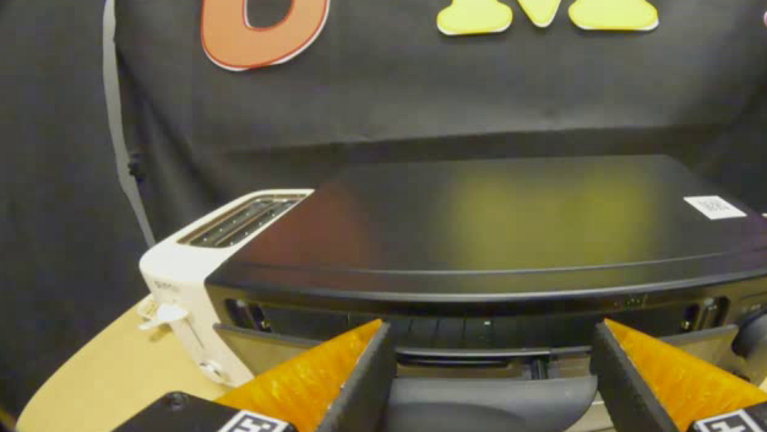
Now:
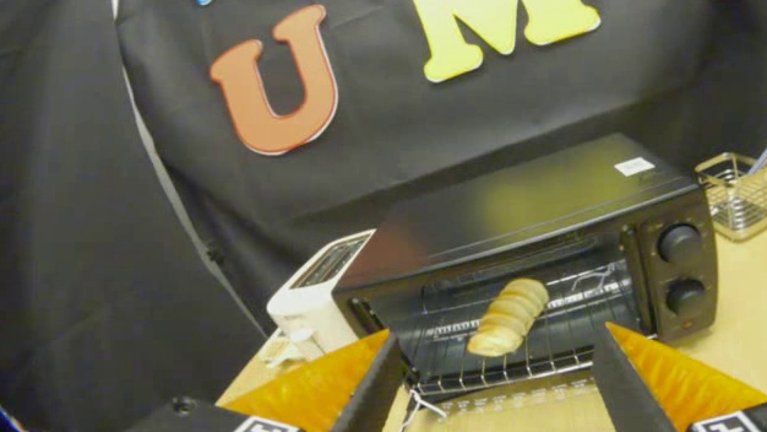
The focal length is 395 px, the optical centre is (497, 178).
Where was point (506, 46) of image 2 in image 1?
[543, 17]
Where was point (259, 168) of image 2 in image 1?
[209, 82]
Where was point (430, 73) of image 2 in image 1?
[443, 22]
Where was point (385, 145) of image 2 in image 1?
[356, 93]
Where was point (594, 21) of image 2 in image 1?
[651, 22]
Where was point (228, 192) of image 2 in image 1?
[168, 105]
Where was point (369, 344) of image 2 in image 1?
moved
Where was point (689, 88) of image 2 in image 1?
[726, 126]
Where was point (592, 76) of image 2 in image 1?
[629, 80]
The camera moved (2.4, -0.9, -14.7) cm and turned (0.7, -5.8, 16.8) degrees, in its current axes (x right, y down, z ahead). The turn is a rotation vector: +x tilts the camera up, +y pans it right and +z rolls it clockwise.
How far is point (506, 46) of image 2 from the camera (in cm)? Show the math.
Same point in image 1: (543, 17)
Lens distortion: too large to triangulate
Depth ≈ 69.7 cm
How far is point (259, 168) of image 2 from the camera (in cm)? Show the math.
Same point in image 1: (209, 82)
Lens distortion: too large to triangulate
Depth ≈ 74.1 cm
